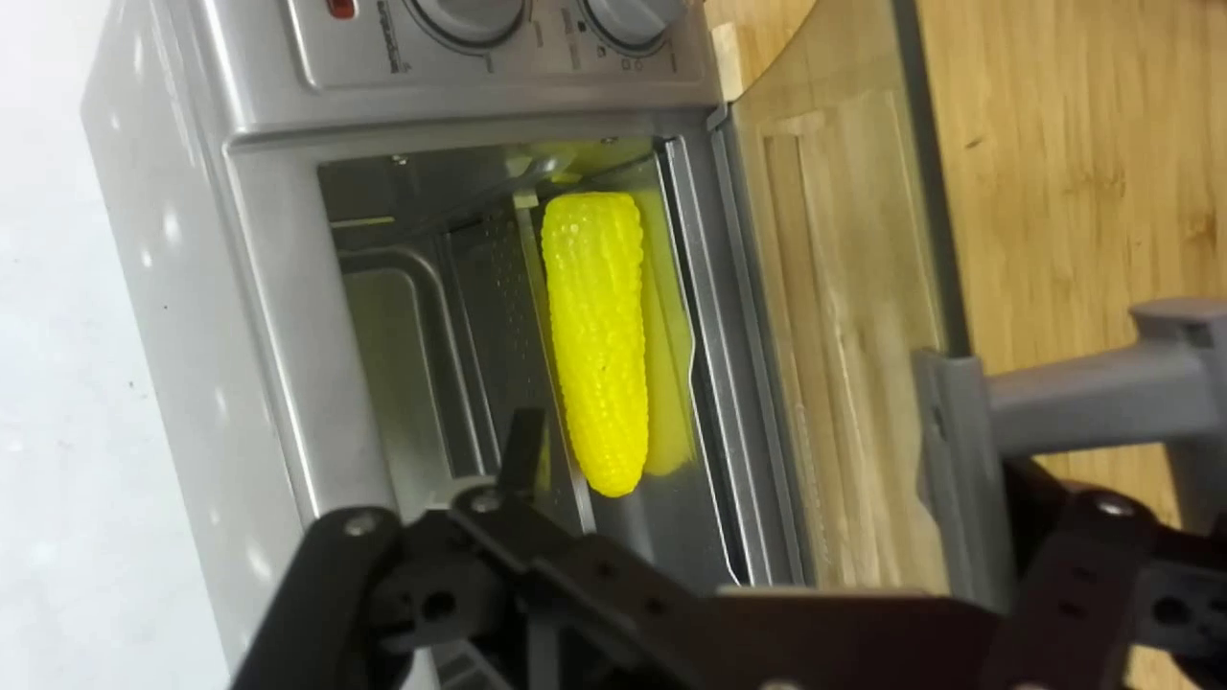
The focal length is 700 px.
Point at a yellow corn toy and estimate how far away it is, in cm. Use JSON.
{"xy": [590, 228], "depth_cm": 32.4}
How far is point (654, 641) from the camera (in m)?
0.08
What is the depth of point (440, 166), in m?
0.26
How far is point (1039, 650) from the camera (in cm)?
7.6
